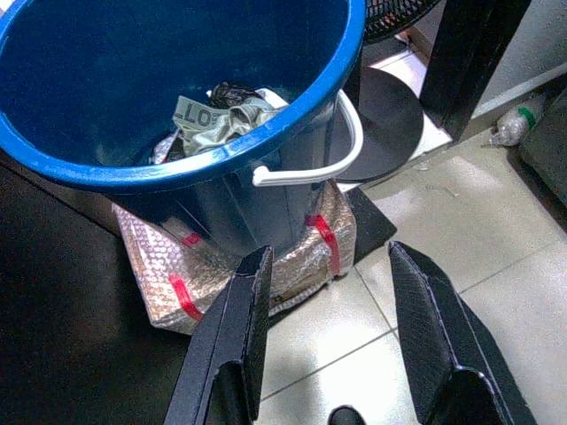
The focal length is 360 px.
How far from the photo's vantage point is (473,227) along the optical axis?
2.523ft

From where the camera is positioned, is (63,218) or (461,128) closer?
(63,218)

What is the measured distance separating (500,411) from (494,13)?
27.25 inches

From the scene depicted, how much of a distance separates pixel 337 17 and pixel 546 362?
69.2cm

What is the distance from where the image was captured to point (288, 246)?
0.470 metres

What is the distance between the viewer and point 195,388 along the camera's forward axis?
65mm

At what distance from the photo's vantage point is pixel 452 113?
798 millimetres

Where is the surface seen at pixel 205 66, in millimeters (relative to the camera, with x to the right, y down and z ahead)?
(-110, -200, 493)

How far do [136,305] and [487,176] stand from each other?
76.5 cm

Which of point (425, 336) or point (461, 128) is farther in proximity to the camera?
point (461, 128)

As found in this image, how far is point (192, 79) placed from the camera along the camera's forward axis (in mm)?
500

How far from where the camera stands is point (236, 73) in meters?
0.505

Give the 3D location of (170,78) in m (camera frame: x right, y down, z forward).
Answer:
(-0.154, -0.180, 0.483)

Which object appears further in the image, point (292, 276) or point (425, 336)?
point (292, 276)

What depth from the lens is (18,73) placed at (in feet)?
0.970

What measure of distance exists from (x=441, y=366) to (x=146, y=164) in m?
0.487

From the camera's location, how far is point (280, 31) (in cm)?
42.8

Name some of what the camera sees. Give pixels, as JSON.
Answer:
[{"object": "bubble-wrapped package", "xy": [222, 266]}]
